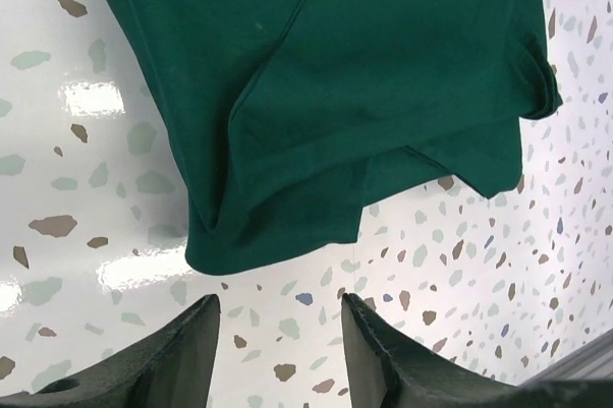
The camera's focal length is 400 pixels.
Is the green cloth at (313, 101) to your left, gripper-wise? no
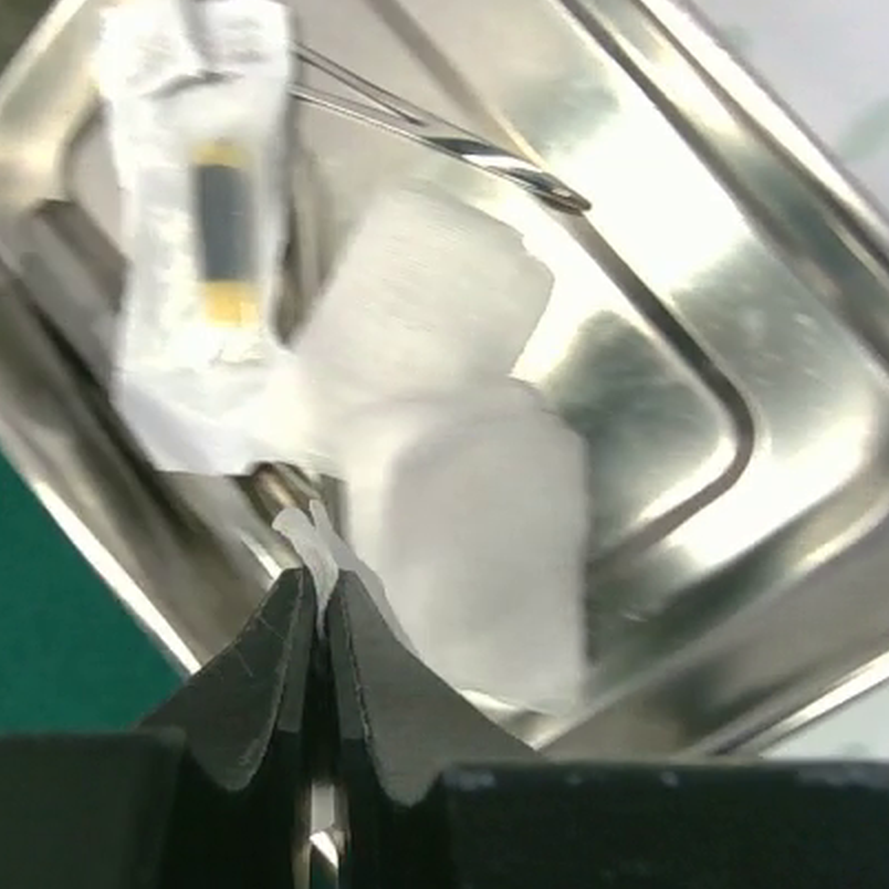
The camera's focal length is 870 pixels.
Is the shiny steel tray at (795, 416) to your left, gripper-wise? no
